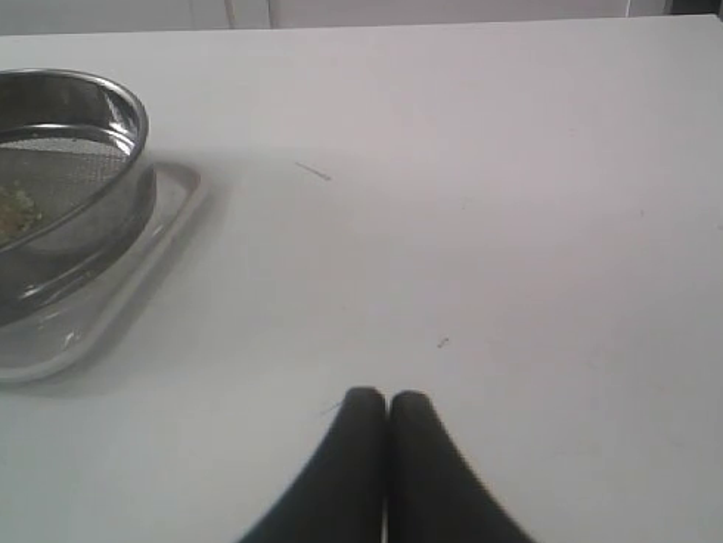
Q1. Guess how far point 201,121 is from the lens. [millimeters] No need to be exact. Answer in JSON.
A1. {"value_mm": 551}

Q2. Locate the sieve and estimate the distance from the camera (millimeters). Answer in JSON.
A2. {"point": [67, 222], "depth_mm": 360}

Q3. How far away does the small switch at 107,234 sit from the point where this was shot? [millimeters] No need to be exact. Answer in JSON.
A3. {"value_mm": null}

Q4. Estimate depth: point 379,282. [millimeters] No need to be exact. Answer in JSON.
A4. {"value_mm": 385}

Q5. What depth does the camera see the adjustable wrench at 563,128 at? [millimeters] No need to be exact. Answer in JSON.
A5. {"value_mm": null}

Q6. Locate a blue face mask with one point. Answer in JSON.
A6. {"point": null}

